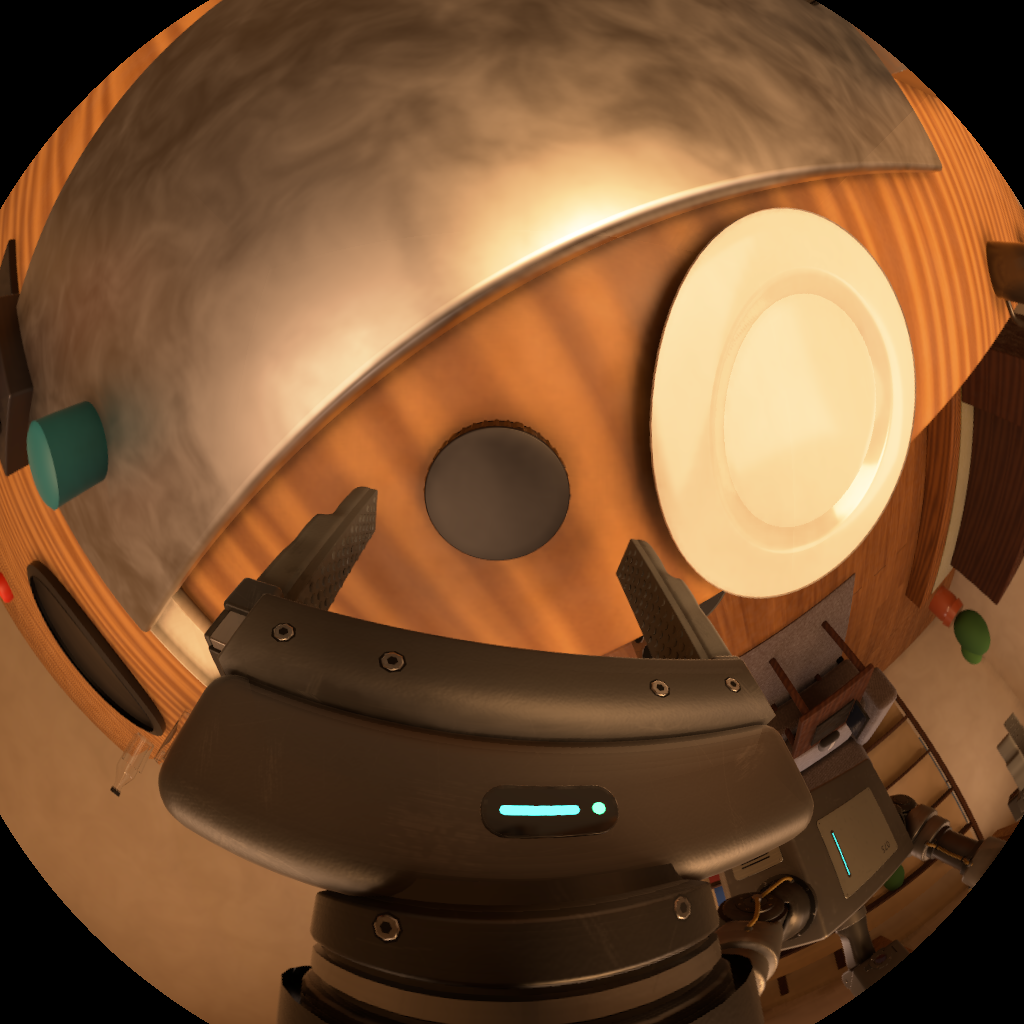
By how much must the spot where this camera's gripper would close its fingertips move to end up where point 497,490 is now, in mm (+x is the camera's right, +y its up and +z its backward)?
(-4, 20, -20)

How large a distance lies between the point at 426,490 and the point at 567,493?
6.9 cm

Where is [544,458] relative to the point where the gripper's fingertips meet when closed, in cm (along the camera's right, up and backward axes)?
(1.9, 3.5, -1.3)

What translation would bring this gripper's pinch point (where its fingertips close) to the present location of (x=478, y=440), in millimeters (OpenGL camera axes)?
(-12, 42, -9)

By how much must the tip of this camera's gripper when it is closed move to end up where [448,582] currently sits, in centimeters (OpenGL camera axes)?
(-3.5, -3.3, -6.1)

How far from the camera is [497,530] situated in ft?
0.595

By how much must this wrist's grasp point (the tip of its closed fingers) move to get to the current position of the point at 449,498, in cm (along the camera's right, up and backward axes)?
(-2.7, 1.6, -2.1)

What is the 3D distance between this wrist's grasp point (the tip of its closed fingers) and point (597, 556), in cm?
8.0

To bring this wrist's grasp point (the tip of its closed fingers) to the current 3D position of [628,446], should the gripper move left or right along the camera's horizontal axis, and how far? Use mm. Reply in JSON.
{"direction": "right", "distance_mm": 65}

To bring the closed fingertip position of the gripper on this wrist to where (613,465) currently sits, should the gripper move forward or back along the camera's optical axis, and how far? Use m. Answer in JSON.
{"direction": "forward", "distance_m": 0.032}

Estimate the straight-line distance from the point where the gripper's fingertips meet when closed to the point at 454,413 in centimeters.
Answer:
6.6

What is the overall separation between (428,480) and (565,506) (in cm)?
6.8

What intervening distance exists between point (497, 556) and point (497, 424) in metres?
0.069

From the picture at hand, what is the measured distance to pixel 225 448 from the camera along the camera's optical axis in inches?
5.71

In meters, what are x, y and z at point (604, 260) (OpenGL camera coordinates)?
(0.044, 0.120, -0.138)

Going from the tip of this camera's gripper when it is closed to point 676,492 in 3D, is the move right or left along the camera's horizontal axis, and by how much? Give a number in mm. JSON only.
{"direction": "right", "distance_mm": 89}

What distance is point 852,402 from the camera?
0.525 feet

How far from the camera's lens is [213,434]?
0.463ft

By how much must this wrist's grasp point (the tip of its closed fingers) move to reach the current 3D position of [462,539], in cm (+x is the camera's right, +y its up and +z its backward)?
(-2.2, -0.4, -3.1)

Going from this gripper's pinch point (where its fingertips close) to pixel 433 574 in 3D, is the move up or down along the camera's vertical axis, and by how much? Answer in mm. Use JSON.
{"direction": "down", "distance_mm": 28}
